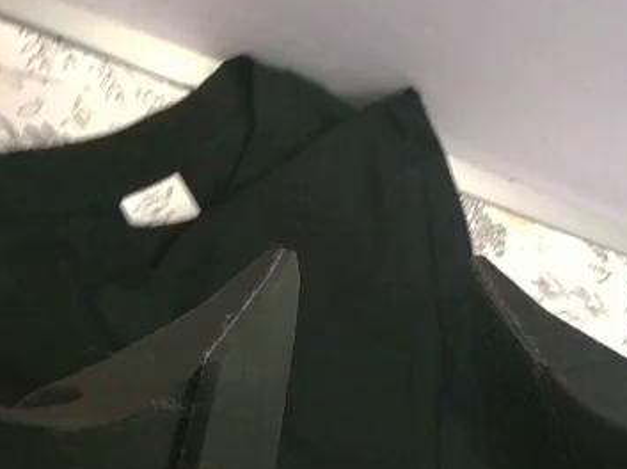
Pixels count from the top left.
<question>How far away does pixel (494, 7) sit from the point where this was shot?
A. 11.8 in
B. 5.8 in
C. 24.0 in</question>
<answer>A</answer>
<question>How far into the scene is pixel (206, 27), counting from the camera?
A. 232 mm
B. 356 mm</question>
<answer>B</answer>
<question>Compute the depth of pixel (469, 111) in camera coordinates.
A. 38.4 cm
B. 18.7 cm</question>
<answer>A</answer>
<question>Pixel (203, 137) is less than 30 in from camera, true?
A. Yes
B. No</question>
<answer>A</answer>
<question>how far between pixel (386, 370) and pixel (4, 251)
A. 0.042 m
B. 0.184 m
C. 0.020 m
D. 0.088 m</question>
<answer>B</answer>
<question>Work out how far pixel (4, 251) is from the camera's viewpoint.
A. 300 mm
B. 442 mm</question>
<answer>A</answer>
